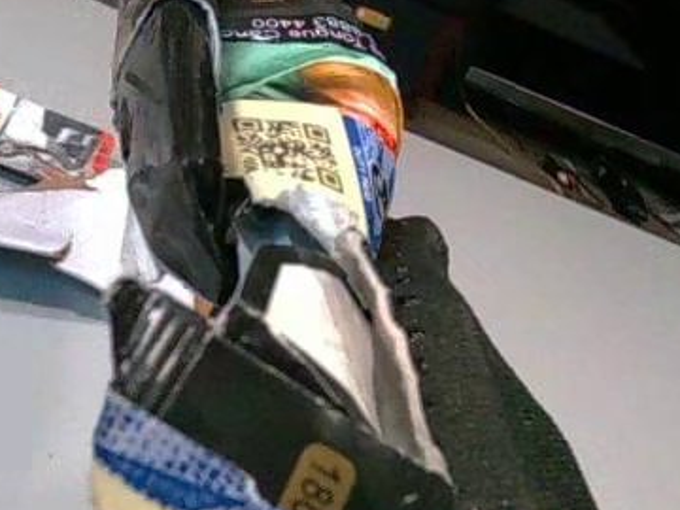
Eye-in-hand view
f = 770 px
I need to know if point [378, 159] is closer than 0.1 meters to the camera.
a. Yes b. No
a. Yes
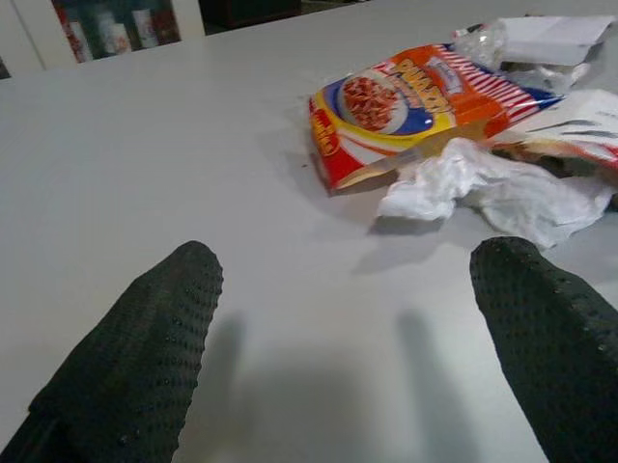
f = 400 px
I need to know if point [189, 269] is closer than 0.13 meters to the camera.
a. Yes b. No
a. Yes
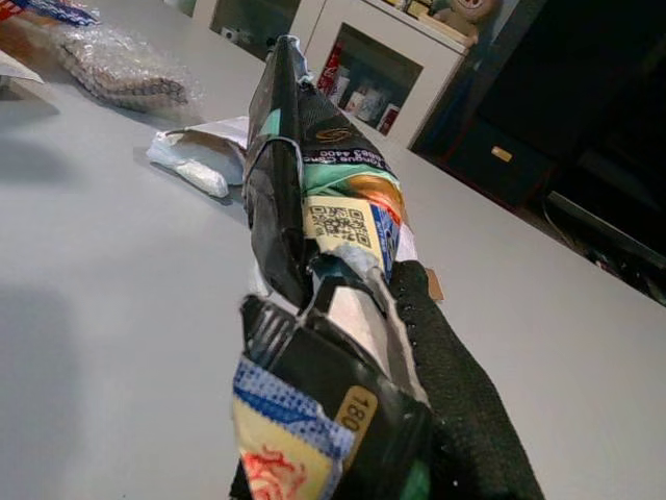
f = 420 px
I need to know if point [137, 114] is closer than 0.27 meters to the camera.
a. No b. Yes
a. No
